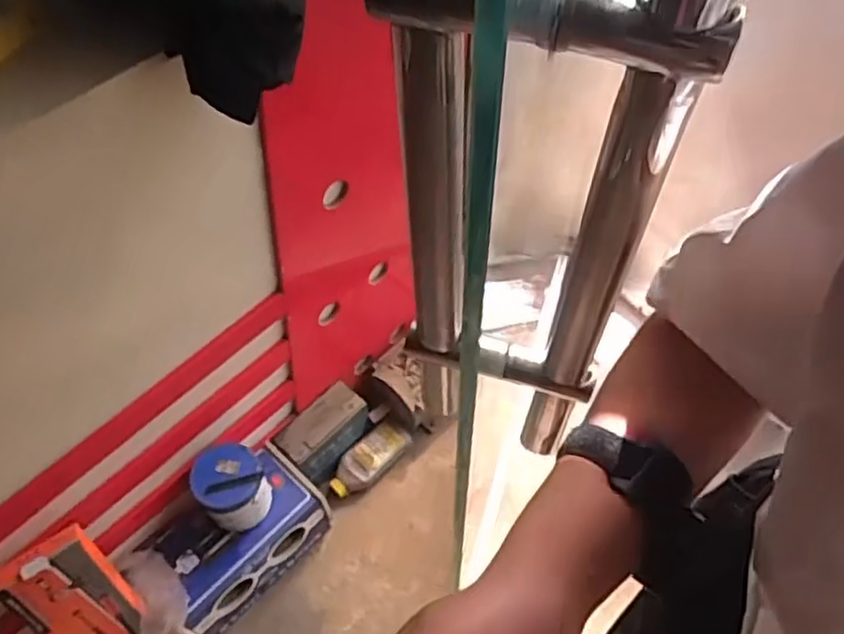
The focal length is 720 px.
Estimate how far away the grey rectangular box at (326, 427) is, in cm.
150.4
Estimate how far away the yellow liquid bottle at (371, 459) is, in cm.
152.9
